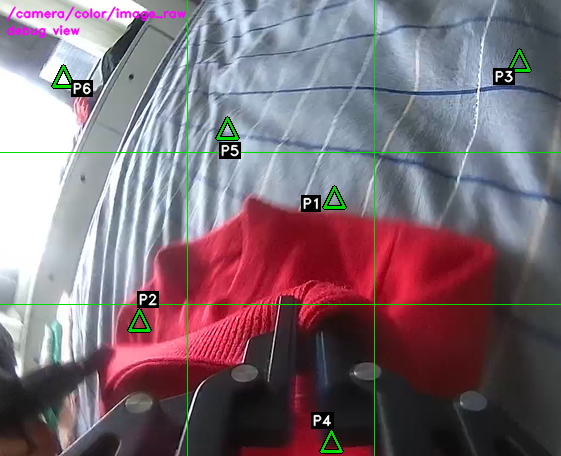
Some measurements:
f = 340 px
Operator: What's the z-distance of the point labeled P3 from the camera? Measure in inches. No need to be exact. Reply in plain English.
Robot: The camera sees the point labeled P3 at a depth of 5 inches.
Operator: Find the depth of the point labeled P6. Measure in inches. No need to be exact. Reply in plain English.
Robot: The image puts the point labeled P6 at a depth of 77 inches.
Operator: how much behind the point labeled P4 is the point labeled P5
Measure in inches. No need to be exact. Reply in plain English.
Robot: From the viewpoint, the point labeled P5 is farther than the point labeled P4 by approximately 10 inches.
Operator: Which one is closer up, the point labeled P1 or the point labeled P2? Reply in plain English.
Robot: The nearer to the camera, of the point labeled P1 and the point labeled P2, is the point labeled P1.
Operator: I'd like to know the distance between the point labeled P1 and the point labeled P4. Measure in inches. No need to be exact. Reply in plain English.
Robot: The direct distance between the point labeled P1 and the point labeled P4 works out to 6 inches.
